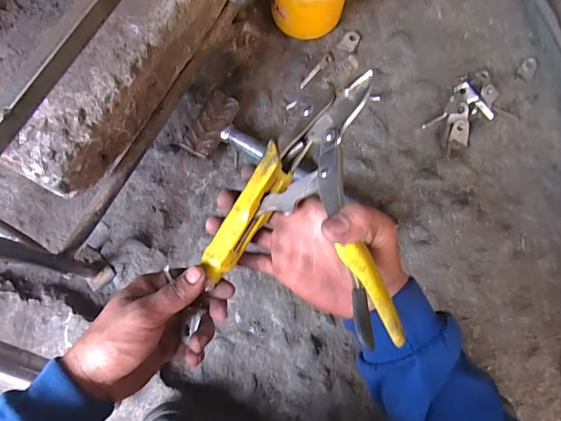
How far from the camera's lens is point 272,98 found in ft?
1.949

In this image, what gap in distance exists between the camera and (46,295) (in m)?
0.518

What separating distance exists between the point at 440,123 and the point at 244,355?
1.450 ft

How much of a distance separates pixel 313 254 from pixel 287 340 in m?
0.283

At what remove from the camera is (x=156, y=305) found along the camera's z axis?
11.19 inches

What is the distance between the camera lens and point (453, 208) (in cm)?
59.1

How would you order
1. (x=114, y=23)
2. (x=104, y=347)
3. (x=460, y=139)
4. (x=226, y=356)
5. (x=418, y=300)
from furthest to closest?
(x=460, y=139) → (x=226, y=356) → (x=114, y=23) → (x=418, y=300) → (x=104, y=347)

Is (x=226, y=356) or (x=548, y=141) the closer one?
(x=226, y=356)

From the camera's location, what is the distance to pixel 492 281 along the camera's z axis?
0.584 m

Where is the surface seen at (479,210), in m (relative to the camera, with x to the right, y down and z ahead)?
(0.286, 0.000, 0.595)

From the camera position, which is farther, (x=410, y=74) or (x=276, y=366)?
(x=410, y=74)

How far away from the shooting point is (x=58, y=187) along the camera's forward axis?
36.7cm

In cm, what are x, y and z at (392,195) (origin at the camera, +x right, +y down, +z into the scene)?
(16.2, -2.1, 59.4)

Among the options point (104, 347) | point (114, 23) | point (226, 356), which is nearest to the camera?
point (104, 347)

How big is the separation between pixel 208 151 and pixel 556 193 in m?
0.500

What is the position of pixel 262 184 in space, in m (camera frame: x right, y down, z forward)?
(-0.015, -0.020, 0.311)

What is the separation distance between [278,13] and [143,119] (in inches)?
10.40

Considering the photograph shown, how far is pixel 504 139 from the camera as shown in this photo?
606 millimetres

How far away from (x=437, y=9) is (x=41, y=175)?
1.976ft

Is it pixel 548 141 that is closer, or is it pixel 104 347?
pixel 104 347

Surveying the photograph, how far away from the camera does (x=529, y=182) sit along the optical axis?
1.984 feet

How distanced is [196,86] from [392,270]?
43.1 centimetres

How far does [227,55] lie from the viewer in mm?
608
